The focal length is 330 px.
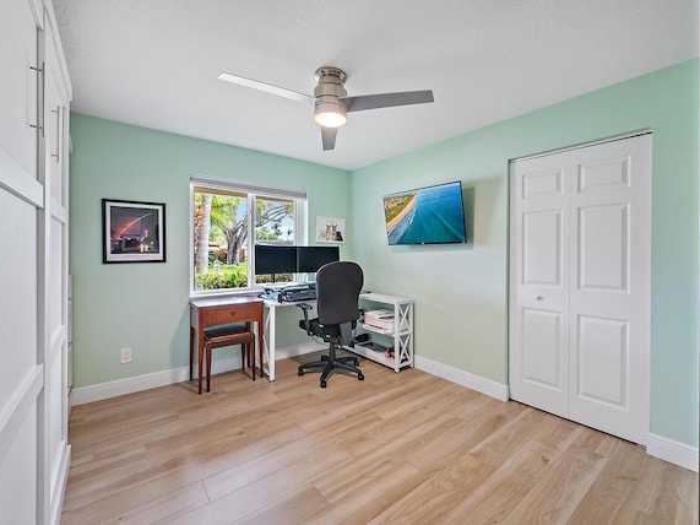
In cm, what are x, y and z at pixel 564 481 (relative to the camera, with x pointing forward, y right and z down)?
(174, 117, 119)

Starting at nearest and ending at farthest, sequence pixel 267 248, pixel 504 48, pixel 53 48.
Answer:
pixel 53 48
pixel 504 48
pixel 267 248

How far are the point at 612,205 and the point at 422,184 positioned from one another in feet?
5.46

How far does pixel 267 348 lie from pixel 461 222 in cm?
225

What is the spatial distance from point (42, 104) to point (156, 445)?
197 centimetres

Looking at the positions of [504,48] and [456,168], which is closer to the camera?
[504,48]

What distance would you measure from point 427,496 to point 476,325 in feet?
5.17

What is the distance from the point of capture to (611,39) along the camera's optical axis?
164 cm

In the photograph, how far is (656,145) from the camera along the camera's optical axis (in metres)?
1.90

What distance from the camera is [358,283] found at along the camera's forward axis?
315 cm

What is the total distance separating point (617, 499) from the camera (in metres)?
1.60

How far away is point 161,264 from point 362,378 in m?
2.13

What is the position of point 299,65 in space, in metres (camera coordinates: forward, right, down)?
(1.94, -0.29, -1.15)

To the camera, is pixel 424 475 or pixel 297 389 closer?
pixel 424 475

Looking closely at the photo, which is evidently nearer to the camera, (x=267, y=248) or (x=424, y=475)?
(x=424, y=475)

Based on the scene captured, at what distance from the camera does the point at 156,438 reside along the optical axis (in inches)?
88.5

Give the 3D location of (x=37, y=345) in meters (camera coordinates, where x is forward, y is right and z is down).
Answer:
(1.23, -1.10, 0.29)

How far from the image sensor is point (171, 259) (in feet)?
10.3

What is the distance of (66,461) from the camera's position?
6.12ft

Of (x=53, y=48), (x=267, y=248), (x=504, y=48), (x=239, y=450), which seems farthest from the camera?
(x=267, y=248)

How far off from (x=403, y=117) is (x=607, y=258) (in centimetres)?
180

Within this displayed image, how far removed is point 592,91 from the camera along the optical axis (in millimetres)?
2155

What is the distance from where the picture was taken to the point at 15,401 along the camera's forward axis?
0.96 m
